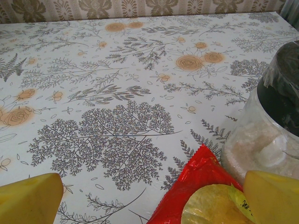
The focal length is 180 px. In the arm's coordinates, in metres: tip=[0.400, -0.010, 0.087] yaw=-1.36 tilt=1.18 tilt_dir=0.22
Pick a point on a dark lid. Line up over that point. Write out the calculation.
Dark lid: pixel (283, 100)
Spot straight below the gripper: (155, 212)
Offset right in the picture ≈ 0.070 m
Offset up in the picture ≈ 0.030 m
Picture right, in the arm's axes = (cos(yaw), sin(yaw)) = (cos(-1.36), sin(-1.36)) = (0.209, -0.978)
Picture up, in the arm's axes = (-sin(yaw), cos(yaw)) = (0.978, 0.209)
Move = offset right × picture right + offset up × picture up = 0.070 × (0.209, -0.978) + 0.030 × (0.978, 0.209) = (0.044, -0.062) m
Target = tip + move = (0.400, -0.010) + (0.044, -0.062) = (0.444, -0.072) m
Distance to move = √(0.044² + (-0.062)²) = 0.076 m
Lined up to begin with (within 0.02 m)? 0.076 ≥ 0.02, so no
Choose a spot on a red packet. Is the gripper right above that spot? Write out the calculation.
Red packet: pixel (205, 182)
Spot straight below the gripper: (155, 212)
Offset right in the picture ≈ 0.041 m
Offset up in the picture ≈ 0.019 m
Picture right, in the arm's axes = (cos(yaw), sin(yaw)) = (cos(-1.36), sin(-1.36)) = (0.209, -0.978)
Picture up, in the arm's axes = (-sin(yaw), cos(yaw)) = (0.978, 0.209)
Move = offset right × picture right + offset up × picture up = 0.041 × (0.209, -0.978) + 0.019 × (0.978, 0.209) = (0.027, -0.036) m
Target = tip + move = (0.400, -0.010) + (0.027, -0.036) = (0.427, -0.046) m
Distance to move = √(0.027² + (-0.036)²) = 0.045 m
Lined up (within 0.02 m)? 0.045 ≥ 0.02, so no
